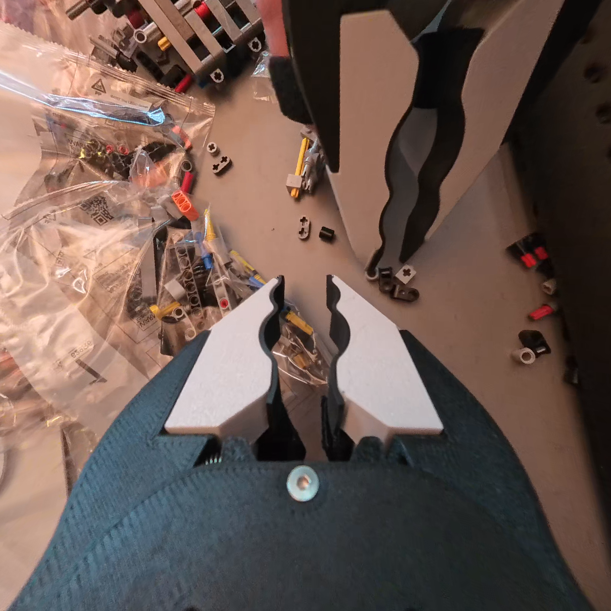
(1) Tell me if the surface at (403, 92) is farther away than the surface at (271, 162). Yes or no?
Solution: no
(2) Tell me if the surface at (466, 69) is farther away than the black bush seen at (326, 232). Yes or no?
Solution: no
(3) Depth reading at the surface at (117, 210)?
Solution: 16.2 centimetres
(4) If you measured straight from the yellow axle seen at (299, 172) to the grey connector seen at (303, 228) with a ruler, what would you get?
Solution: 3.6 centimetres
(5) Please tell me the depth of the surface at (386, 50) as seen from the camera.
Solution: 7.4 centimetres
